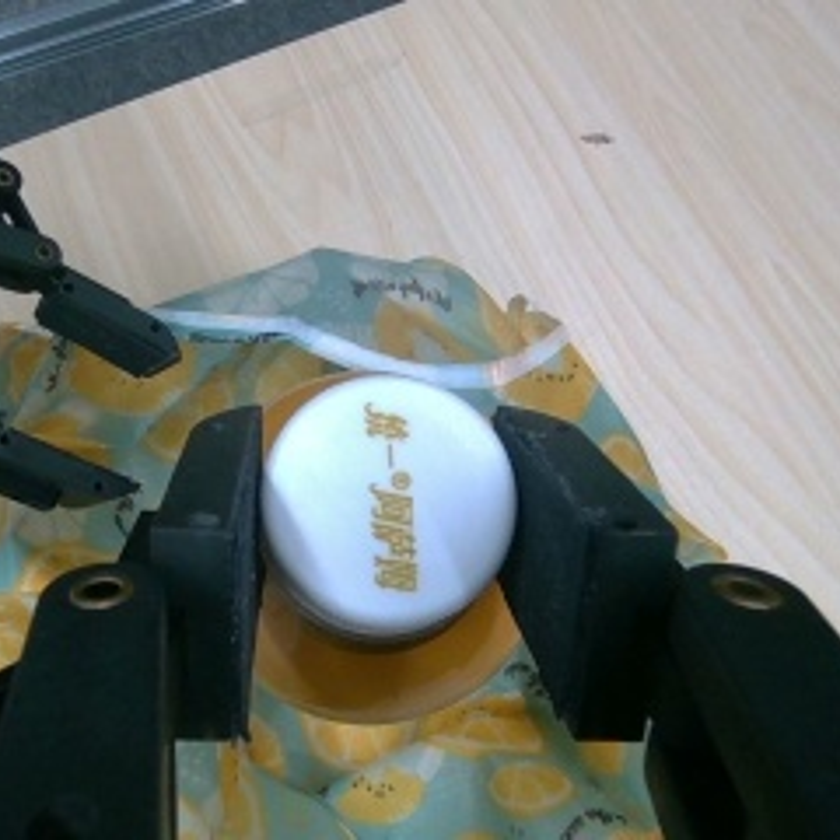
Prompt: the white cap vs the cloth, which is further away
Answer in JSON.
Response: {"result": "cloth"}

Prompt: Would you say the white cap is wider than 0.014 metres? Answer in JSON.
Response: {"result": true}

Prompt: Let me check the distance from the white cap at x=390, y=484 to the cloth at x=477, y=771. Answer in m. Roughly is fine. Answer in JSON.
Response: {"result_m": 0.20}

